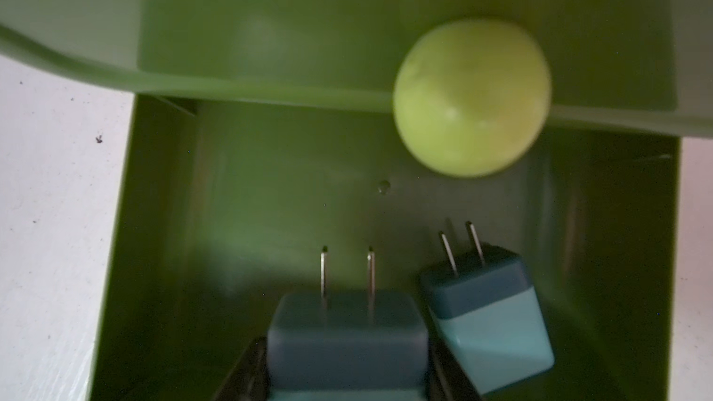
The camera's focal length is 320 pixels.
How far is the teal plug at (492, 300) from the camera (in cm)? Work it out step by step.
True span ≈ 4.1 cm
Edges: (435, 324), (532, 285)
Span in the image = √((532 - 435)² + (324 - 285)²) = 105 px
Depth = focal length · true span / span in the image = 320 · 4.1 / 105 = 12.5 cm
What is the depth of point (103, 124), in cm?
16.5
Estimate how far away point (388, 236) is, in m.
0.157
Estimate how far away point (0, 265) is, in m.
0.159
